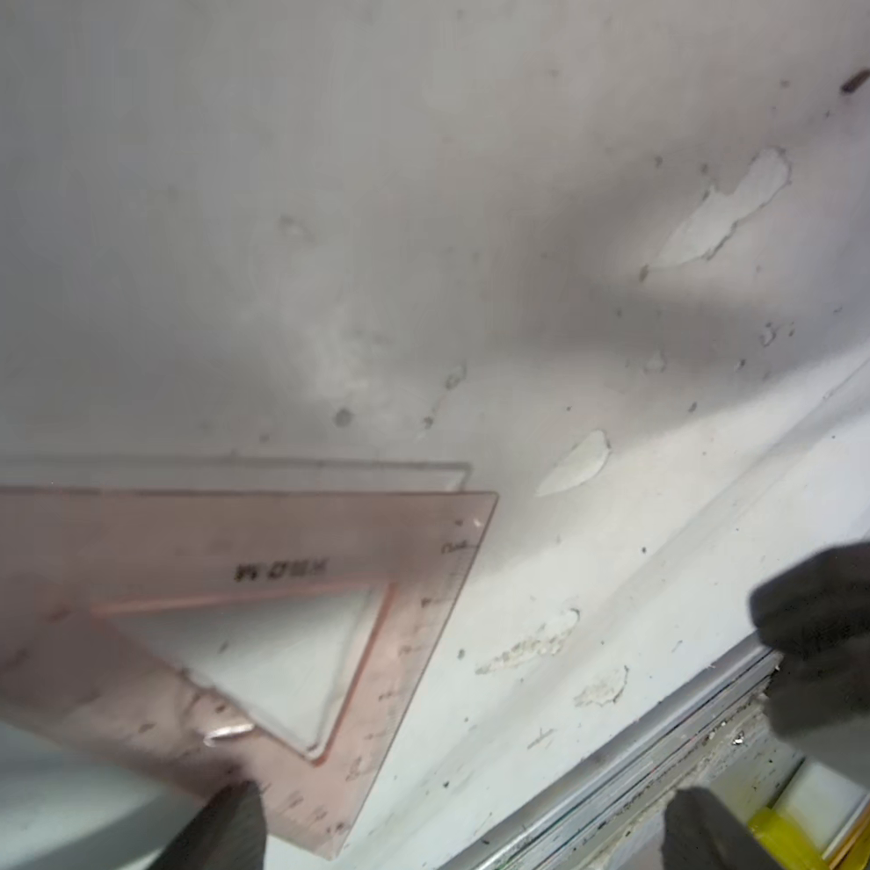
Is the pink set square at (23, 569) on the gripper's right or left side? Left
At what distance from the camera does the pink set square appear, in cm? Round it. ~6cm
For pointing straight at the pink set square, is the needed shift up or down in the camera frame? Up
